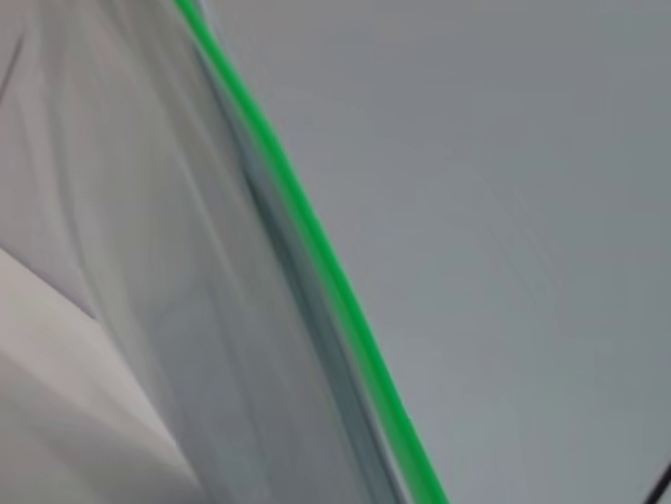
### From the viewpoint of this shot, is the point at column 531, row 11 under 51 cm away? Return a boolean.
true

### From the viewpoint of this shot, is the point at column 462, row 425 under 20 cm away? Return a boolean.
false

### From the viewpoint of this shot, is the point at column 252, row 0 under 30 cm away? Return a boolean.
false

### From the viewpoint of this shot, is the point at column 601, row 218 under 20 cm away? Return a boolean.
false

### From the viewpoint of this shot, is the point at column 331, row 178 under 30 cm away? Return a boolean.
false

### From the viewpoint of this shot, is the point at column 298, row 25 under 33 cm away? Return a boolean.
false

